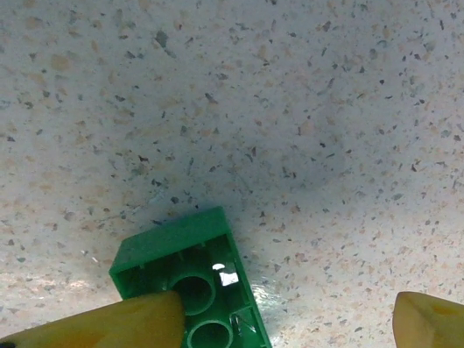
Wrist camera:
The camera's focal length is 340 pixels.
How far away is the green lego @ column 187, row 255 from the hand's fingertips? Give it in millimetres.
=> 32
